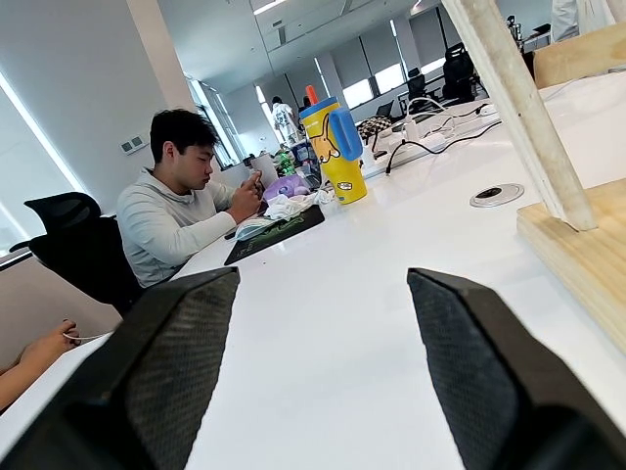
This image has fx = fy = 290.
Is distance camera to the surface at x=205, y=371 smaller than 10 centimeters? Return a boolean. true
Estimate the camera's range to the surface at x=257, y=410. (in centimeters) It's about 22.7 centimeters away.
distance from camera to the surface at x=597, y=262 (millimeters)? The depth is 177 millimeters.
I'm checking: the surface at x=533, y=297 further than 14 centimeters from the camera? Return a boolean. true
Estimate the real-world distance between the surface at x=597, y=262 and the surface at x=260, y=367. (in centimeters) Around 26.0 centimeters, point to point.
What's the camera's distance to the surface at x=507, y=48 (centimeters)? Estimated at 18.2 centimeters.
